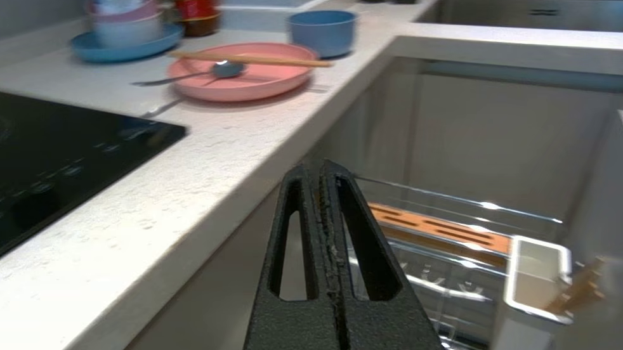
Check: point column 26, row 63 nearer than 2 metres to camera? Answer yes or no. yes
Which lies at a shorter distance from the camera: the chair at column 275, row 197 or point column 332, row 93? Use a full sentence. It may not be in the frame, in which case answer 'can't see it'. can't see it
